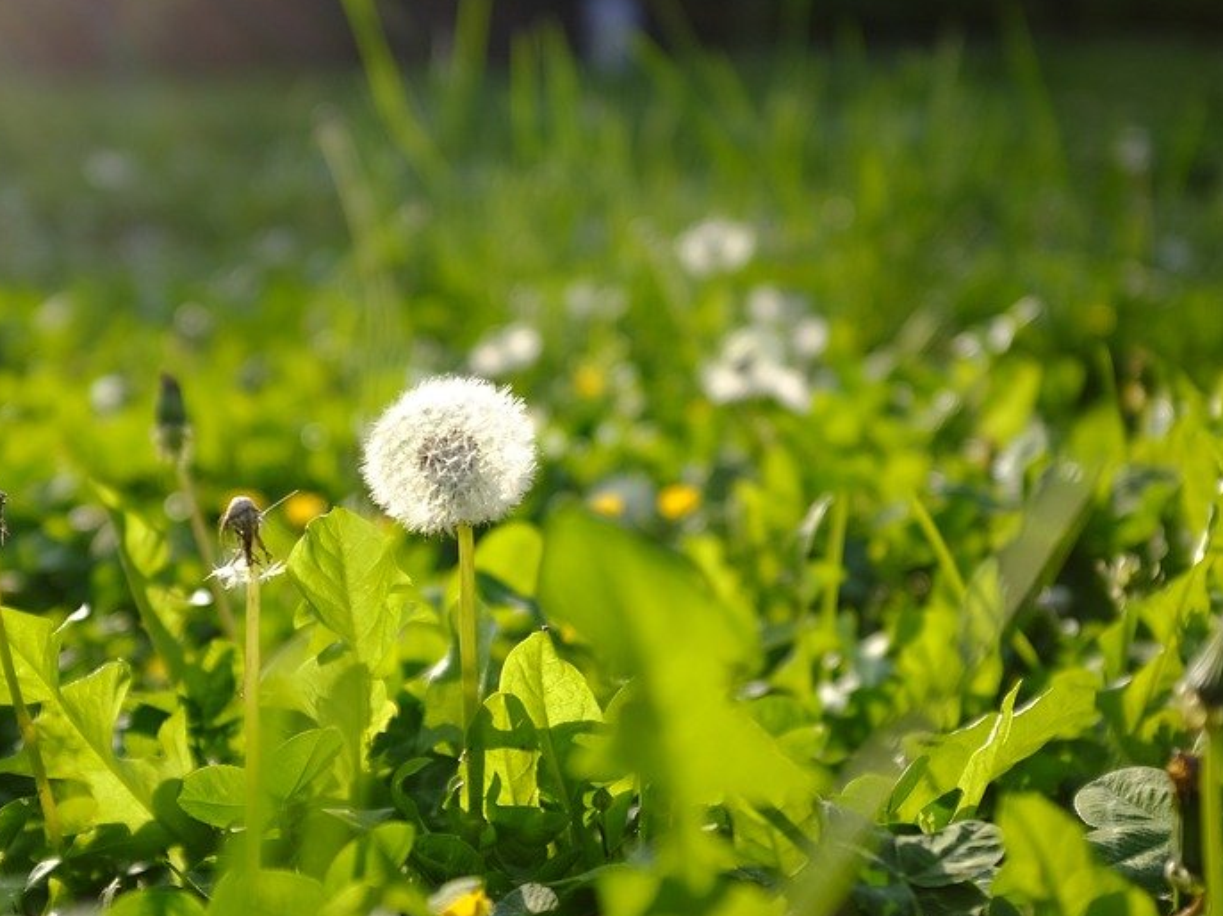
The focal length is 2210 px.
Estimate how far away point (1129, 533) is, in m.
0.708
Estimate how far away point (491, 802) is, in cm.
51.9
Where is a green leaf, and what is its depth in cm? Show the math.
Position in the image: (350, 581)
Edge pixels: (323, 515), (382, 662)
Size in pixels = sqrt((382 - 323)^2 + (662 - 515)^2) = 158 px
Real size ≈ 3.7 cm
Depth = focal length * real size / size in pixels = 2210 * 3.7 / 158 = 51.8 cm
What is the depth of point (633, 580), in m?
0.389
